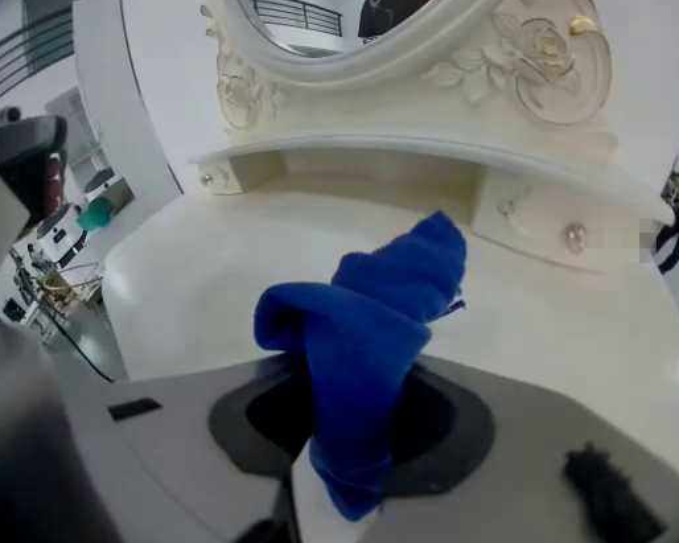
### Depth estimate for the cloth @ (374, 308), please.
74 mm

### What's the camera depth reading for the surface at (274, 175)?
381 mm

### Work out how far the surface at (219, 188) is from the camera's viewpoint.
361 mm

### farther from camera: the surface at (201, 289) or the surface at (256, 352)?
the surface at (201, 289)

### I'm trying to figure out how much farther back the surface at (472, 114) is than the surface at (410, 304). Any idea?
84 mm

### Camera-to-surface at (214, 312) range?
173 mm

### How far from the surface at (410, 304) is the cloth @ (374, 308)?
15 mm

